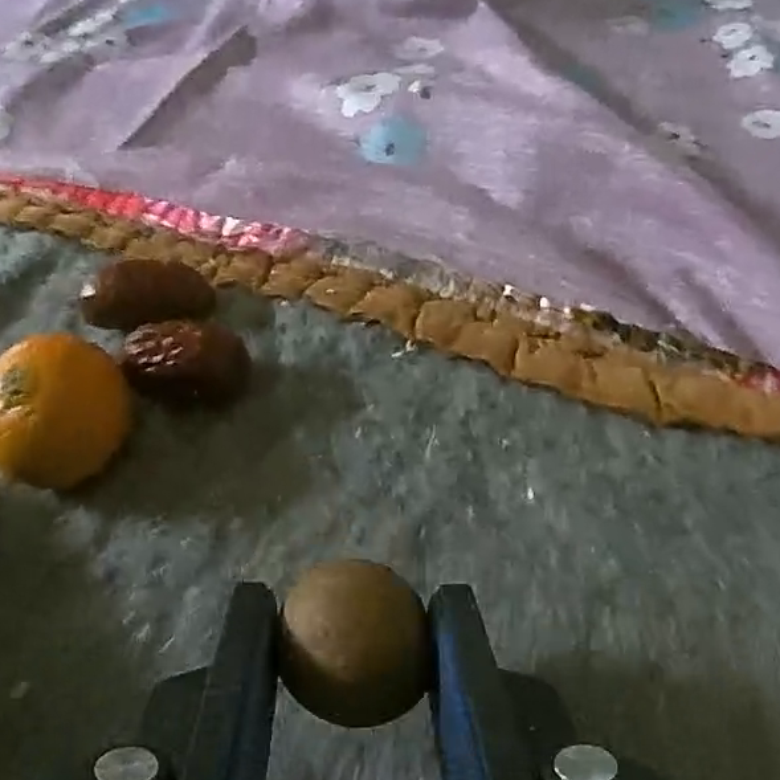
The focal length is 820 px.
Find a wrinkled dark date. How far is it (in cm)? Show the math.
Location: (141, 292)
Edge pixels: (80, 303), (205, 280)
Size in the image = sqrt((205 - 80)^2 + (303 - 280)^2) = 127 px
Real size ≈ 3.1 cm
Depth = focal length * real size / size in the image = 820 * 3.1 / 127 = 20.0 cm
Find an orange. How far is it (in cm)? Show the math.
Location: (52, 404)
Edge pixels: (32, 484), (74, 336)
Size in the image = sqrt((74 - 32)^2 + (484 - 336)^2) = 154 px
Real size ≈ 3.2 cm
Depth = focal length * real size / size in the image = 820 * 3.2 / 154 = 17.0 cm
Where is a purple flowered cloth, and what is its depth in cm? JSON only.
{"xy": [523, 142], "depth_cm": 21.8}
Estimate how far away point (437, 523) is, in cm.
15.4
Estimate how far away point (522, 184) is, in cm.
21.2
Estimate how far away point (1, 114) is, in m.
0.301
